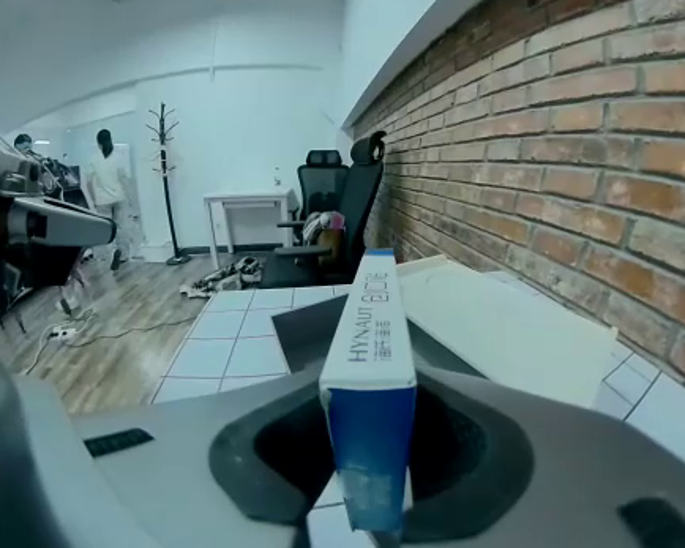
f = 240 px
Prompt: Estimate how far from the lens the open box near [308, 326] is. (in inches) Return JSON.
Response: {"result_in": 10.6}

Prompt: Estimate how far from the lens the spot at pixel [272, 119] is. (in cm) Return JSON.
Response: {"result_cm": 227.7}

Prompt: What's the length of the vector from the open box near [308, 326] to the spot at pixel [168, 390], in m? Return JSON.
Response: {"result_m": 0.167}

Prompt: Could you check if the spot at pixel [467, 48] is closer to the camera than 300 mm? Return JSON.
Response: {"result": false}

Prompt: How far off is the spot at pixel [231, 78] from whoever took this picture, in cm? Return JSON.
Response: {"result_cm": 205.5}

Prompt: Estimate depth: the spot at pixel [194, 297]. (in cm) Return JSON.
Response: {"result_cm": 188.1}

